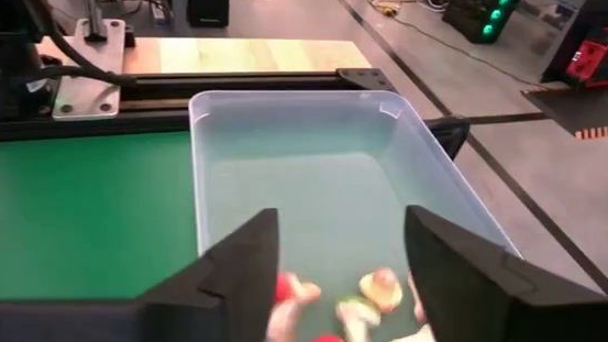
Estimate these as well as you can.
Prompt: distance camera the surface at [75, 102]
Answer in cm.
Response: Looks like 31.7 centimetres.

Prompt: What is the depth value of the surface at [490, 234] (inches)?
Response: That's 9.5 inches.

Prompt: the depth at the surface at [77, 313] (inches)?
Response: That's 1.4 inches.

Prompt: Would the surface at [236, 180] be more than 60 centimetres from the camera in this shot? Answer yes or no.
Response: No

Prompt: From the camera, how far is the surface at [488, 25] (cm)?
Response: About 277.9 centimetres.

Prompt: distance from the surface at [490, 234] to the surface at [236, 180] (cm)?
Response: It's about 20.4 centimetres.

